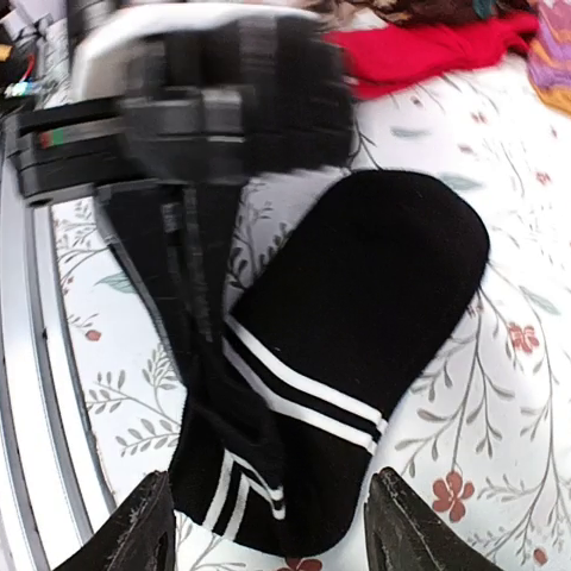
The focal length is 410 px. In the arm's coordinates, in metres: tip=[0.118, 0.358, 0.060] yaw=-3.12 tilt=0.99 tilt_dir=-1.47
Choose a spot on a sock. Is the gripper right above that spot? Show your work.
Sock: pixel (372, 282)
Going straight down, the gripper lands at: (284, 493)
Error right in the picture ≈ 0.041 m
Error up in the picture ≈ 0.081 m
Picture right, in the arm's axes = (cos(yaw), sin(yaw)) = (cos(-3.12), sin(-3.12)) = (-1.000, -0.022)
Picture up, in the arm's axes = (-sin(yaw), cos(yaw)) = (0.022, -1.000)
Move = error right × picture right + error up × picture up = 0.041 × (-1.000, -0.022) + 0.081 × (0.022, -1.000) = (-0.039, -0.082) m
New position = tip + move = (0.118, 0.358) + (-0.039, -0.082) = (0.079, 0.276) m
Distance to move = √((-0.039)² + (-0.082)²) = 0.091 m
Lined up (within 0.02 m)? 0.091 ≥ 0.02, so no
